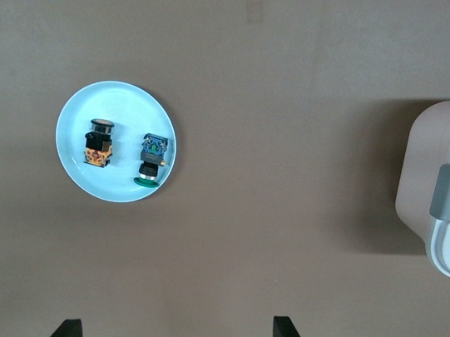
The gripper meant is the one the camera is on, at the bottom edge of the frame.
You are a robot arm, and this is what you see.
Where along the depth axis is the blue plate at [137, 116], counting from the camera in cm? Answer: The photo places the blue plate at a depth of 49.2 cm.
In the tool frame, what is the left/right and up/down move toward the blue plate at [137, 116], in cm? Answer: In gripper coordinates, pointing the fingers straight at the blue plate at [137, 116] calls for a shift of 8.6 cm left and 16.6 cm up.
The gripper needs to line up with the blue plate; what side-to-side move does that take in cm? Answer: Measured left/right from the fingertips, the blue plate sits 8.6 cm left.
